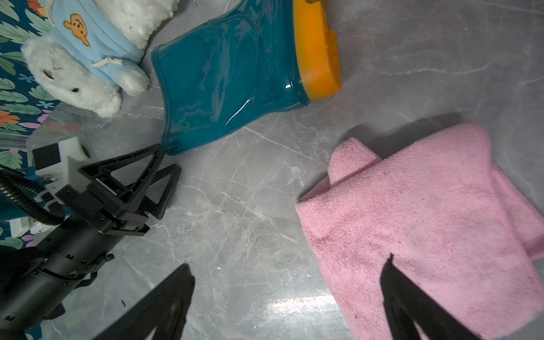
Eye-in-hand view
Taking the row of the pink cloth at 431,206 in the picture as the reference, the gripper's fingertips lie below it.
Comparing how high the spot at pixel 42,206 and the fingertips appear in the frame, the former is higher.
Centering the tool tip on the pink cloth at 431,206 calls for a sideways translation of 0.134 m to the right.
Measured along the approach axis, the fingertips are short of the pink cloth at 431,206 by 0.073 m.
